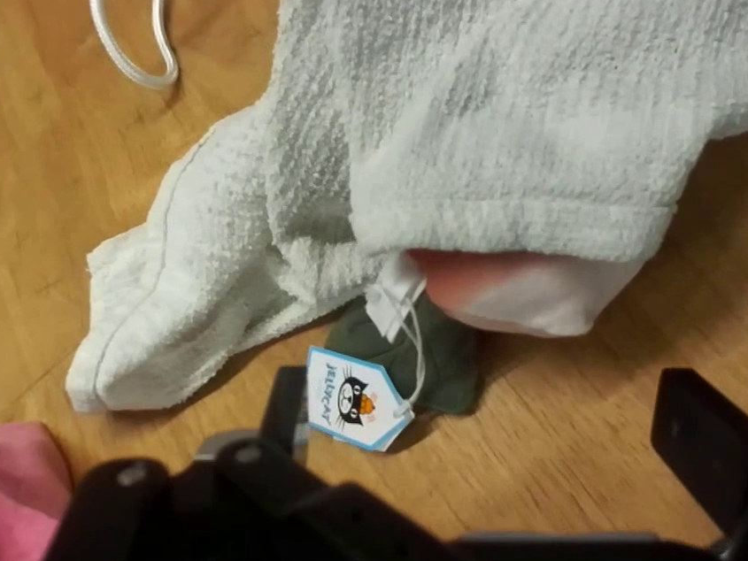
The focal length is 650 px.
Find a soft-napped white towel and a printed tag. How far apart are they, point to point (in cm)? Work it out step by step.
Soft-napped white towel: pixel (489, 111), depth: about 18.5 cm
Printed tag: pixel (356, 401), depth: about 24.7 cm
Difference in the image plane: about 10.0 cm
Depth difference = 24.7 - 18.5 = 6.2 cm
Total distance = sqrt(difference in the image plane^2 + depth difference^2) = sqrt(10.0^2 + 6.2^2) = 11.8 cm
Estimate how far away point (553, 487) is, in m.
0.222
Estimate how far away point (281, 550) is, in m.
0.097
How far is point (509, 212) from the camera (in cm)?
16.9
